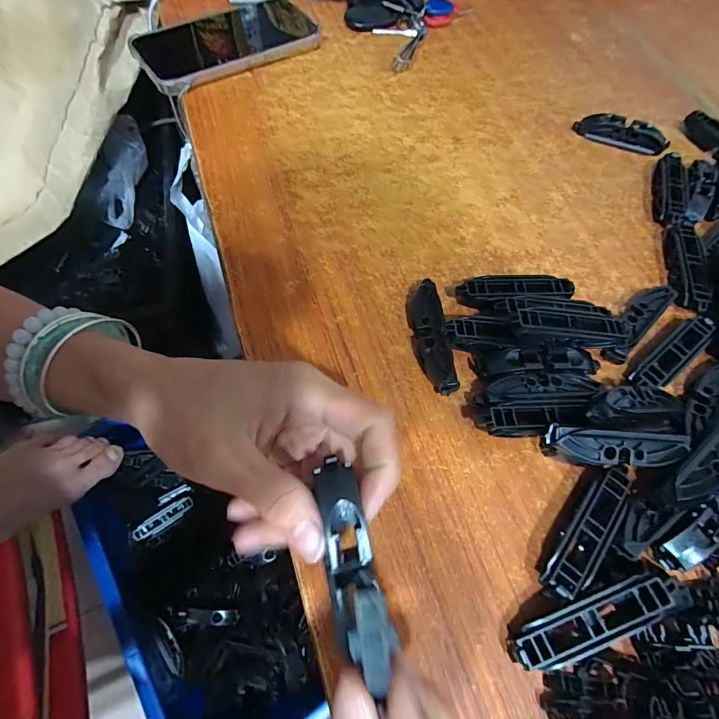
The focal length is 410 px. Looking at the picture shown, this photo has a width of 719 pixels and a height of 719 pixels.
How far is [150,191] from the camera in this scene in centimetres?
77.8

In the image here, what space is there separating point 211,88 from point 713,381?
1.489 feet

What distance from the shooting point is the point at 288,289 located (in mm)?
285

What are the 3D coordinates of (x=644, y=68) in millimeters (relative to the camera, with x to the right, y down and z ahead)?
(304, -309, 440)

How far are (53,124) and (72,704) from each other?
2.404 feet

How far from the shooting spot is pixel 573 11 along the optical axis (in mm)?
477

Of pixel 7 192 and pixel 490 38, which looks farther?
pixel 7 192

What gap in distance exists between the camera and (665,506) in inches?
8.24

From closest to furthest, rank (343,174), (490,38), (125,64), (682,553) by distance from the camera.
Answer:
(682,553), (343,174), (490,38), (125,64)

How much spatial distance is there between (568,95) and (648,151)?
9.5 centimetres

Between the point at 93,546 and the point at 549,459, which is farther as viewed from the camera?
the point at 93,546

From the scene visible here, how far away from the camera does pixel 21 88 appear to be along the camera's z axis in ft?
1.940

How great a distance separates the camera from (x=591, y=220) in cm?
33.3

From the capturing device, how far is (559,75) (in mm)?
414

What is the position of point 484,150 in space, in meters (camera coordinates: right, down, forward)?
(0.110, -0.184, 0.364)

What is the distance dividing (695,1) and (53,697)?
1053 mm

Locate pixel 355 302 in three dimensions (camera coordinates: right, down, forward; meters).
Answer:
(-0.003, -0.039, 0.284)

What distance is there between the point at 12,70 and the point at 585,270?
0.799 m

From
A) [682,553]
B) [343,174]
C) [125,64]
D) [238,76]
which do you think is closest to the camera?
[682,553]

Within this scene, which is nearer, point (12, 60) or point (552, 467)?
point (552, 467)

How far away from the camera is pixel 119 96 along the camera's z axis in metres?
0.566

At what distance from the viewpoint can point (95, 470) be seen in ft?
1.406

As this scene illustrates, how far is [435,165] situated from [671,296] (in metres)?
0.204
